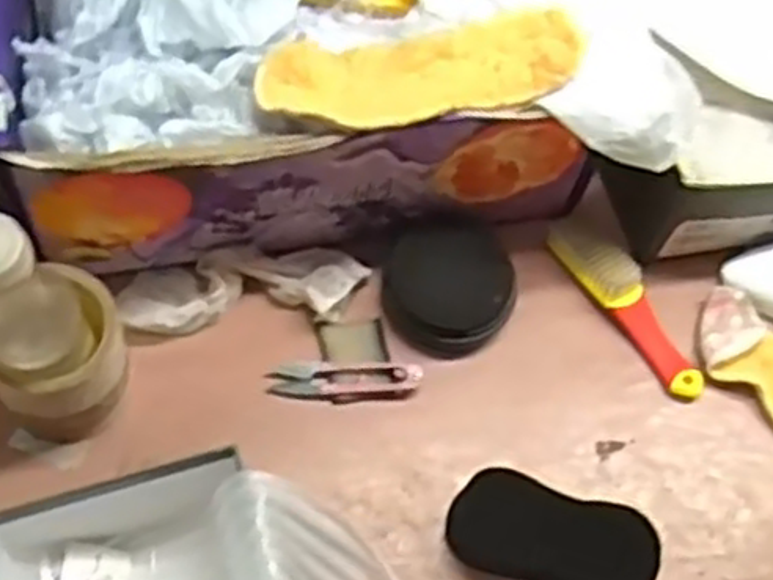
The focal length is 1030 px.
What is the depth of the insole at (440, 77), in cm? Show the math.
Edges: (254, 95), (583, 52)
Physical size ≈ 20.5 cm
Size in pixels = sqrt((583 - 254)^2 + (95 - 52)^2) = 332 px
Distance = focal length * physical size / size in pixels = 1030 * 20.5 / 332 = 63.6 cm
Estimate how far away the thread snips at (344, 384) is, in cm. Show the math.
Edges: (269, 386), (420, 383)
Physical size ≈ 10.4 cm
Size in pixels = sqrt((420 - 269)^2 + (386 - 383)^2) = 151 px
Distance = focal length * physical size / size in pixels = 1030 * 10.4 / 151 = 70.9 cm
